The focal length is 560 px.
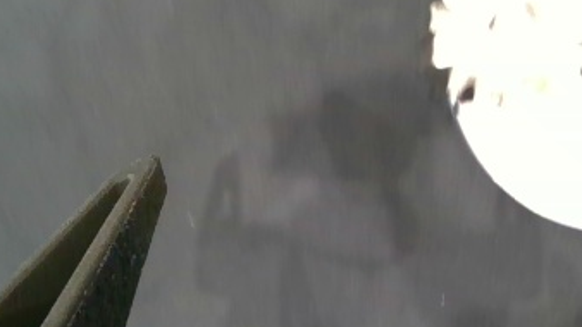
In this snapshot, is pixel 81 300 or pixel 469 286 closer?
pixel 81 300

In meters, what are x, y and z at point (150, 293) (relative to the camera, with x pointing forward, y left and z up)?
(0.220, 0.054, -0.051)

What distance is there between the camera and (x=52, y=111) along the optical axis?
21.4cm

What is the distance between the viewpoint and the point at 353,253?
213 mm

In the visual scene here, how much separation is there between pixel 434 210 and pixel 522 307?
5.3 centimetres

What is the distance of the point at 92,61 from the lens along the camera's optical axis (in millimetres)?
211

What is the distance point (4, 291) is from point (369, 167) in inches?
5.66

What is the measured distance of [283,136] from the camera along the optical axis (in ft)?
0.689

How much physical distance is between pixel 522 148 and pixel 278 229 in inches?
3.77

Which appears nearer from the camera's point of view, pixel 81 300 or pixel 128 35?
pixel 81 300

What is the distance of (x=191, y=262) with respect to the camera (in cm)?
21.8

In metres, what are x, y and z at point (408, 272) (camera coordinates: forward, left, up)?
(0.213, -0.046, -0.043)

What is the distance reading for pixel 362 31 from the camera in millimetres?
204

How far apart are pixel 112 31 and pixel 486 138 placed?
0.141m

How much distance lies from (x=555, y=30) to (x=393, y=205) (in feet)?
0.278

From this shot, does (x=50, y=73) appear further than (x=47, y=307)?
Yes

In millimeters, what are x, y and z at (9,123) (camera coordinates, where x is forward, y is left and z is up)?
(215, 103, 15)

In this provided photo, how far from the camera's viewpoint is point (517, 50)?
0.192 meters

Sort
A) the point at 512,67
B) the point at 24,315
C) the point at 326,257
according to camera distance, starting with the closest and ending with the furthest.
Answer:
the point at 24,315, the point at 512,67, the point at 326,257

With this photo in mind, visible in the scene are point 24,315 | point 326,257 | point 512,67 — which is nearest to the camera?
point 24,315

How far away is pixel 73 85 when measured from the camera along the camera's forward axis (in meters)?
0.212

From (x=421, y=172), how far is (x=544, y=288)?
0.223ft

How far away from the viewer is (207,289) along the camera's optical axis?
0.218 meters
